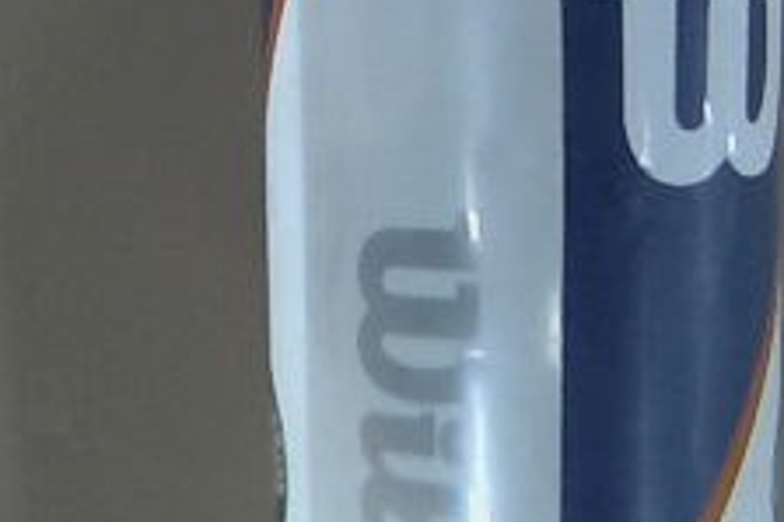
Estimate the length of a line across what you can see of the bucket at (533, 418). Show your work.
Real span ≈ 6.8 cm
Opposite edges: (274, 401), (778, 401)
Apparent span = 778 - 274 = 504 px
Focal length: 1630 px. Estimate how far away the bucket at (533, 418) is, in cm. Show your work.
Depth = focal length · real span / apparent span = 1630 · 6.8 / 504 = 22.0 cm
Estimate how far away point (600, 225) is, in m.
0.20
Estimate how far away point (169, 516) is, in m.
0.28
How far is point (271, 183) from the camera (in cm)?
23.1
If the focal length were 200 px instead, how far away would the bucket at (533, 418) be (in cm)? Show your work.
Depth = focal length · real span / apparent span = 200 · 6.8 / 504 = 2.7 cm
